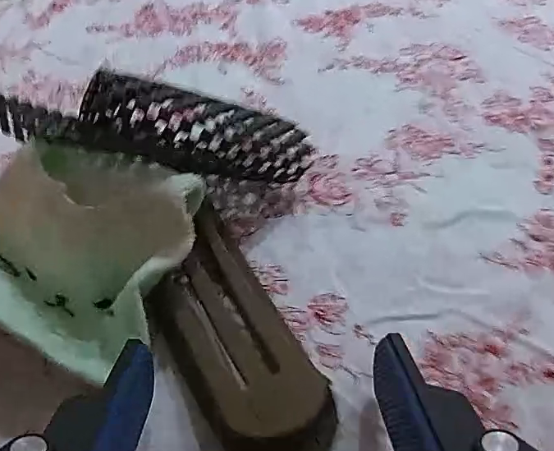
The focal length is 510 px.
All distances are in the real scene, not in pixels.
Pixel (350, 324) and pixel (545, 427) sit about 0.063 m from each other.
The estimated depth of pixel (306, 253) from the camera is 0.154 m.
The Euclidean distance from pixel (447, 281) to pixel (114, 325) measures 0.097 m.
